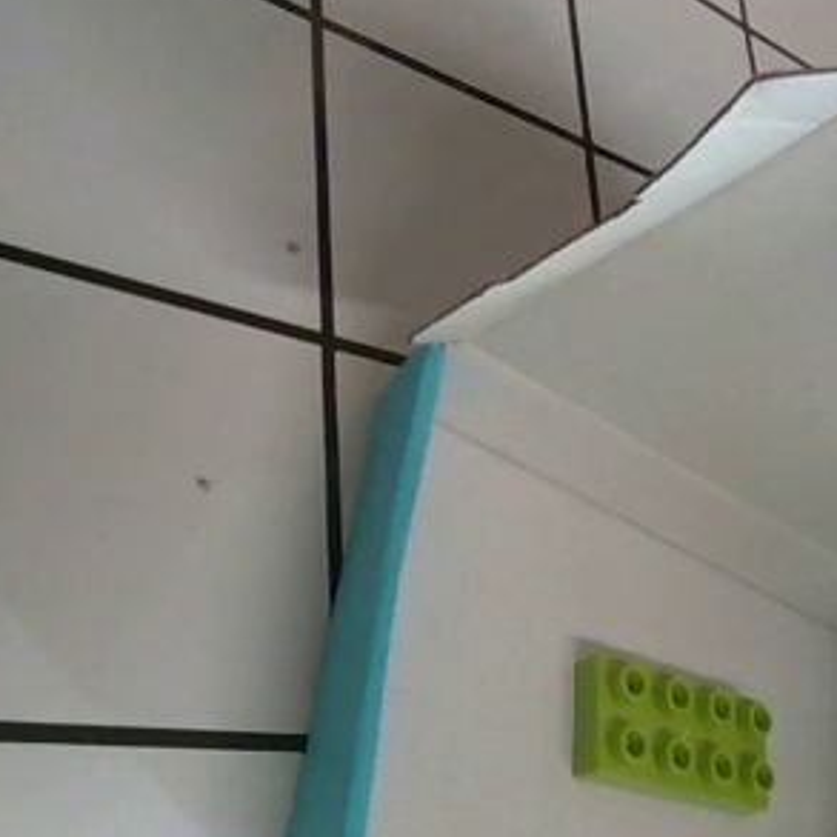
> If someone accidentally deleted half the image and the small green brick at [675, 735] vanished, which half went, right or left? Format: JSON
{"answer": "right"}
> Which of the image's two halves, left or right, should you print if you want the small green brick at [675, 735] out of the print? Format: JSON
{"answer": "left"}
